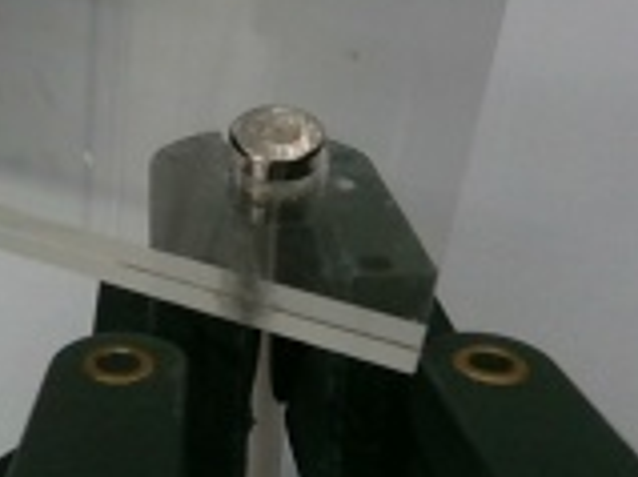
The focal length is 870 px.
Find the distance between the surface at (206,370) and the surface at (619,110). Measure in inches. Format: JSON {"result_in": 4.3}
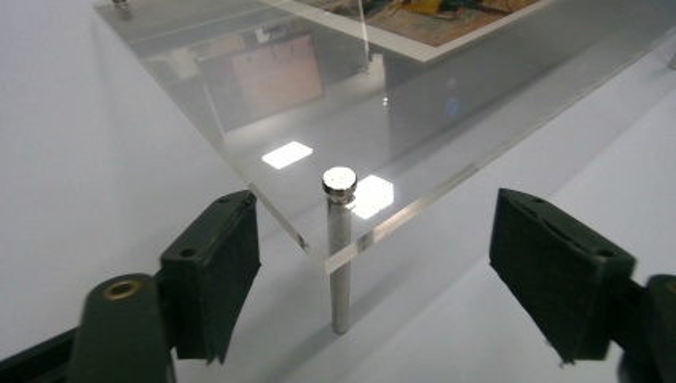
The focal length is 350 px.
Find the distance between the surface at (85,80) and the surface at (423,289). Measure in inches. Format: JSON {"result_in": 7.9}
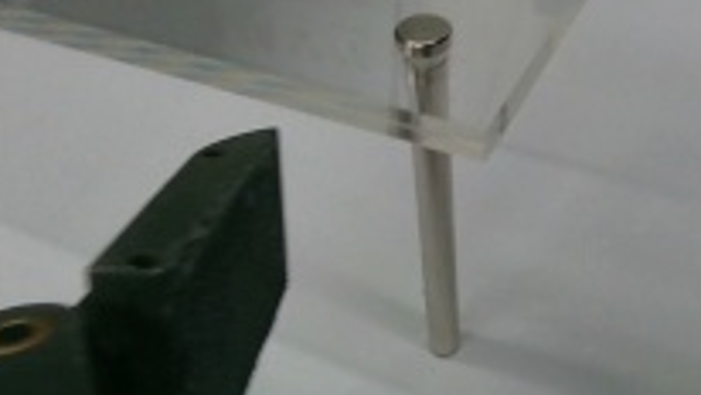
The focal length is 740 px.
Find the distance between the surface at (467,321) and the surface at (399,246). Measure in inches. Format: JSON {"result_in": 0.9}
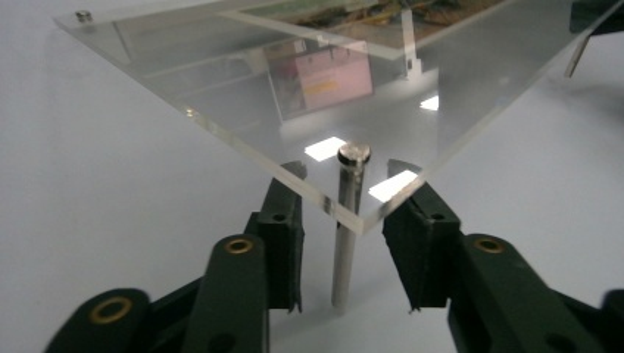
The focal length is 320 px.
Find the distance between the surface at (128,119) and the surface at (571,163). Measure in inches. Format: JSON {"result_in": 10.3}
